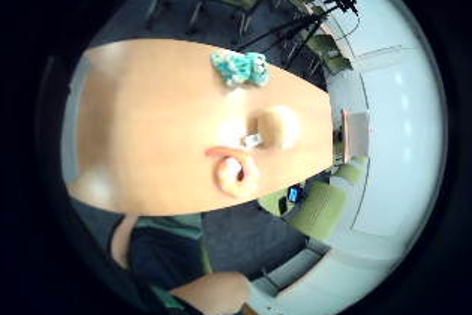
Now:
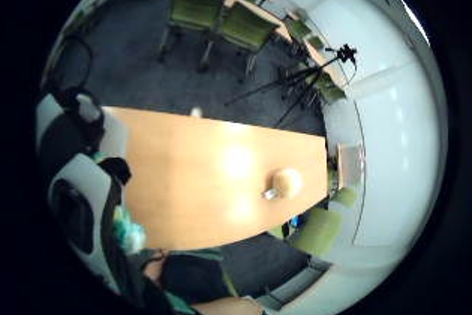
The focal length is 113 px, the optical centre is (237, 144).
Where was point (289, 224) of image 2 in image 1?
[287, 199]
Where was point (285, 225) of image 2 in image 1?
[283, 201]
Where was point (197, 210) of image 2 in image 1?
[138, 151]
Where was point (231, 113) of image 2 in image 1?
hidden
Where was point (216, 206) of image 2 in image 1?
[166, 146]
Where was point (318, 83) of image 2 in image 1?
[321, 49]
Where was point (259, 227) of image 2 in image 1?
[239, 190]
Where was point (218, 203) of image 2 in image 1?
[168, 141]
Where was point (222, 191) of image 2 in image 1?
[175, 123]
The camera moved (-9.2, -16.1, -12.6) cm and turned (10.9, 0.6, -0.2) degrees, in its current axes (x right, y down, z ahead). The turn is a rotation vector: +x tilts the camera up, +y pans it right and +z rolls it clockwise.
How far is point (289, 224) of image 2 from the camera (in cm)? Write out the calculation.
In image 1: (287, 199)
Lens distortion: too large to triangulate
Estimated depth ≈ 90.0 cm
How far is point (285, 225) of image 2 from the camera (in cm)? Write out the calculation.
In image 1: (283, 201)
Lens distortion: too large to triangulate
Estimated depth ≈ 90.3 cm
